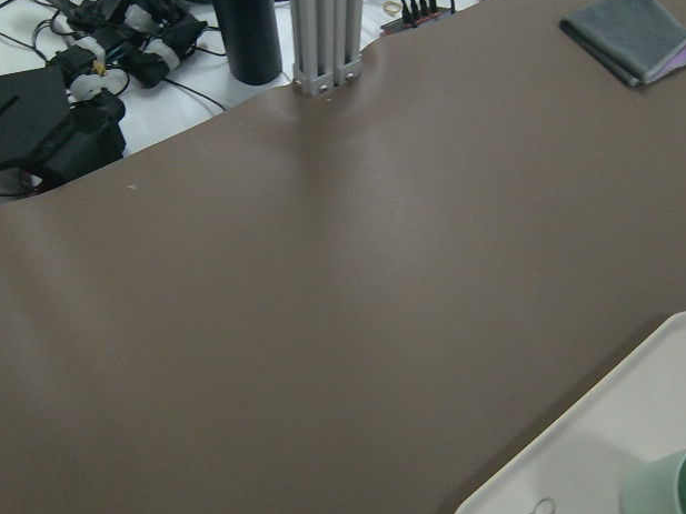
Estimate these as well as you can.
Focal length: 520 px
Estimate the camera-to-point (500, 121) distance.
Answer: about 0.567m
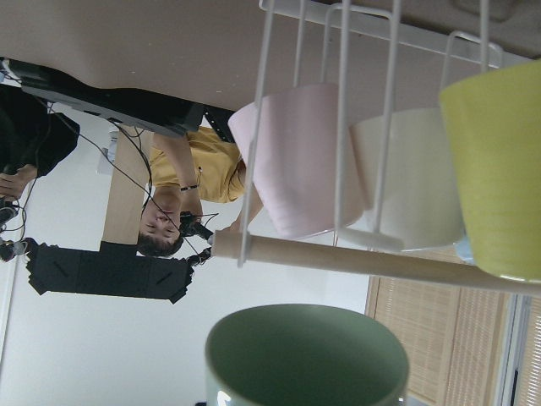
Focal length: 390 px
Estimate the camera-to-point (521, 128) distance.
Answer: about 0.143m
